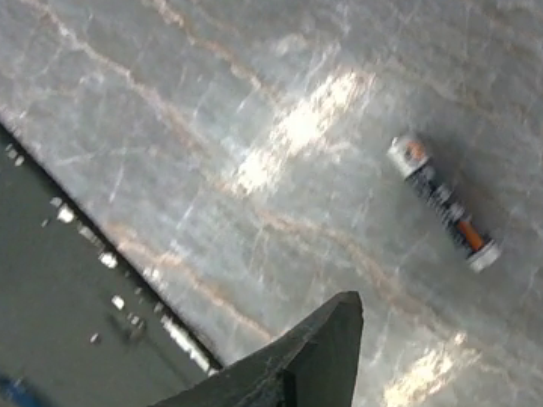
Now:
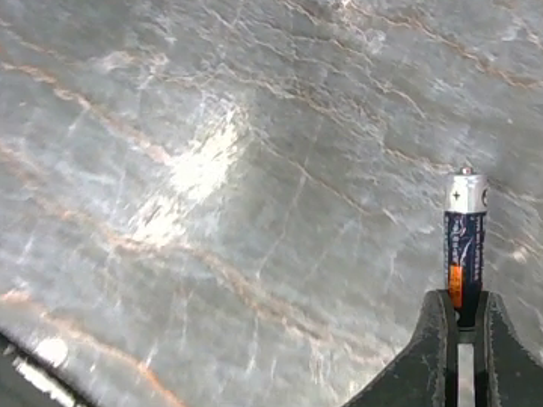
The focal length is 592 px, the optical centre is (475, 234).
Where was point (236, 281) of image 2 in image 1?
[374, 273]
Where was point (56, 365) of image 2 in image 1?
[198, 328]
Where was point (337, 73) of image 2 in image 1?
[505, 78]
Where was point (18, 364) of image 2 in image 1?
[165, 322]
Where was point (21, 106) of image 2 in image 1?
[198, 80]
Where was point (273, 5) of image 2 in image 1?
[451, 3]
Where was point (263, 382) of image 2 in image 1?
[386, 374]
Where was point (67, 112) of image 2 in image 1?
[239, 89]
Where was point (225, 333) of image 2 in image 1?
hidden
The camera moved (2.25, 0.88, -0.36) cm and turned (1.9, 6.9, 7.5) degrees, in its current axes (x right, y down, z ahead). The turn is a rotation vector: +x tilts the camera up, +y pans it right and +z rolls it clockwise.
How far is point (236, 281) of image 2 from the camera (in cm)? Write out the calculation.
Match in image 1: (374, 273)
Lens distortion: small
With the camera's turn undone = (374, 273) rotated by (-1.9, -6.9, -7.5) degrees = (306, 312)
Shift in x = 306 - 236 = 70 px
Pixels from centre = 306 - 475 = -169 px
Depth = (focal length * move right - pixels from centre * move ahead) / shift = (592 * 2.25 - (-169) * (-0.36)) / 70 = (1332 - 60.84) / 70 = 1271.16 / 70 = 18.2 cm
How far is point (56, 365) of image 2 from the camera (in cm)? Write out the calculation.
Match in image 1: (198, 328)
Lens distortion: too large to triangulate
Depth: about 17.8 cm
